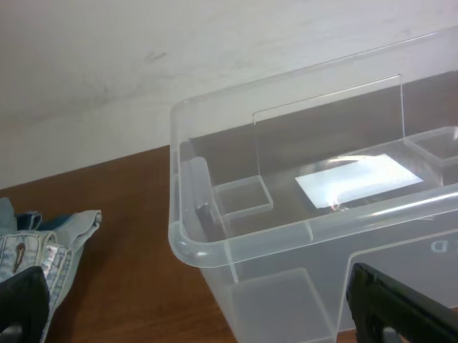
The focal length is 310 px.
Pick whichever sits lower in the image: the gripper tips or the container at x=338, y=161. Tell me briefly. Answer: In the image, the gripper tips appear lower than the container at x=338, y=161.
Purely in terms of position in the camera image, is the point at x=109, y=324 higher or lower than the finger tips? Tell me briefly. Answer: In the camera image, the point at x=109, y=324 appears lower than the finger tips.
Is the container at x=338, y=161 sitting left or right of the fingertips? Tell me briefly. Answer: The container? right.
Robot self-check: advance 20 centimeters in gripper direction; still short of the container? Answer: yes
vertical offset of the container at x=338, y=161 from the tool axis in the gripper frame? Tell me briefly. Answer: Shift 10.2 centimeters down.
